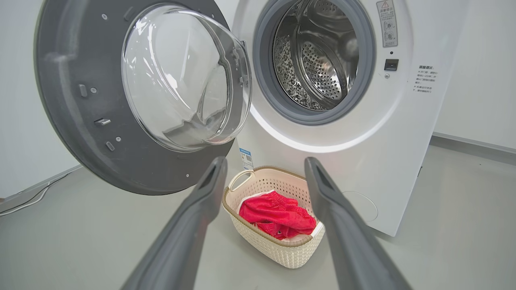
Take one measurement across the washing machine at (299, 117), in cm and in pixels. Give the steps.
Real size: about 58.8 cm
Endpoints: (48, 117), (436, 117)
Size in pixels = 436 - 48 = 388 px
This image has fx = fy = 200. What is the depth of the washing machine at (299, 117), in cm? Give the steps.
Distance from the camera = focal length * real size / size in pixels = 200 * 58.8 / 388 = 30.3 cm
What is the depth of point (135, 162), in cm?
31.1
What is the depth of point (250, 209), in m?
0.539
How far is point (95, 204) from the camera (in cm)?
82.0
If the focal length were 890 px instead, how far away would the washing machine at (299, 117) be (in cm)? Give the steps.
Distance from the camera = focal length * real size / size in pixels = 890 * 58.8 / 388 = 134.9 cm
